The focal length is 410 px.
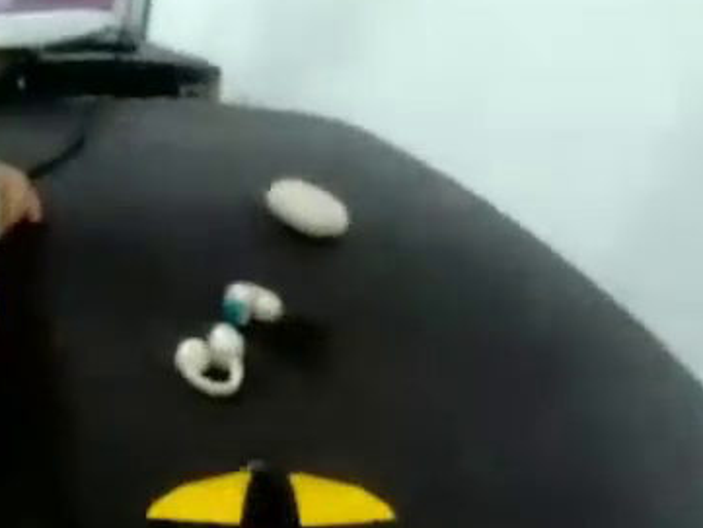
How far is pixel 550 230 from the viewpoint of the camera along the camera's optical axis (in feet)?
1.763

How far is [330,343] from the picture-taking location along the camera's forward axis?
0.203 metres

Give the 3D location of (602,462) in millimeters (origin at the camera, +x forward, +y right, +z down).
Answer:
(187, 152, 109)

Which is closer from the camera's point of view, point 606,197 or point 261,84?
point 606,197

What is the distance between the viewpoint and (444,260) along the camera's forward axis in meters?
0.343

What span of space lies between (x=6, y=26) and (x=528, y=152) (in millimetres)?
865

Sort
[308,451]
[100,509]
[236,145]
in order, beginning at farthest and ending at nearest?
[236,145]
[308,451]
[100,509]

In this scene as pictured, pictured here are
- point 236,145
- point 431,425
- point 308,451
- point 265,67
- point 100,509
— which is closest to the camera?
point 100,509

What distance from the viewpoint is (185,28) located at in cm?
140.7

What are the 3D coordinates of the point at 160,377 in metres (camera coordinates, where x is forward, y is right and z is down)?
(0.148, -0.076, 0.046)

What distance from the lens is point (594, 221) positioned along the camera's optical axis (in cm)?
48.0

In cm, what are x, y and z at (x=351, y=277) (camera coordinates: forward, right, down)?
(26.6, 0.0, 0.9)

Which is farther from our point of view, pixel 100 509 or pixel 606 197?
pixel 606 197

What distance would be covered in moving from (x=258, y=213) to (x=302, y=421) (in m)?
0.189

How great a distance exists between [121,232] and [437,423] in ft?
0.689

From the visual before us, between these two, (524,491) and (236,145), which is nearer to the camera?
(524,491)

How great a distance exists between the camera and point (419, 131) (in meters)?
0.694

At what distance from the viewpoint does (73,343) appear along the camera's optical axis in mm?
143

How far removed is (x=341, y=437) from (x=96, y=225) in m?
0.196

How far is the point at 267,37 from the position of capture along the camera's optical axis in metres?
0.991

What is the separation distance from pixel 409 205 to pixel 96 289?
33.0cm

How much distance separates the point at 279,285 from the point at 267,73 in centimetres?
96.0

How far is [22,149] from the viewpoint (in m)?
0.293
